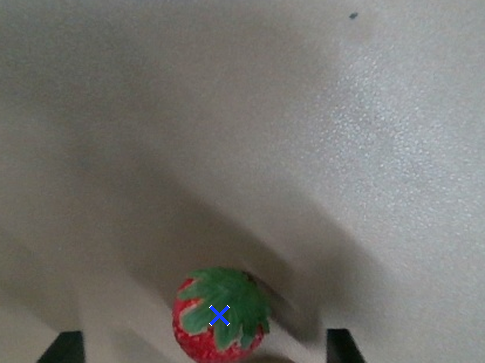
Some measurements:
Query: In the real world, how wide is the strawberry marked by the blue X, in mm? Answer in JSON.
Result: {"result_mm": 31}
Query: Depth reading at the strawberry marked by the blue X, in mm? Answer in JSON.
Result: {"result_mm": 139}
